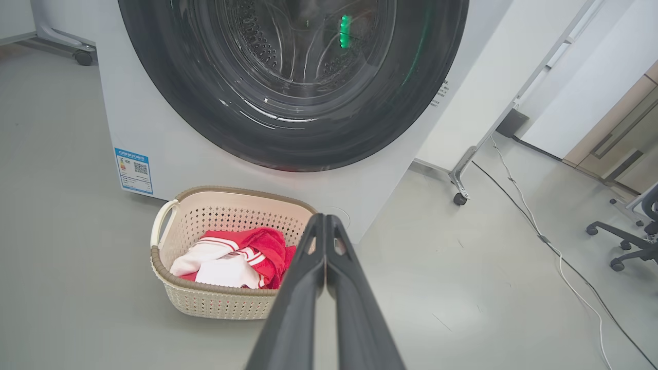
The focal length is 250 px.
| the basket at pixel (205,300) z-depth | 15 inches |
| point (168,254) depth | 16 inches |
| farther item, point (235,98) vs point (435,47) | point (235,98) |
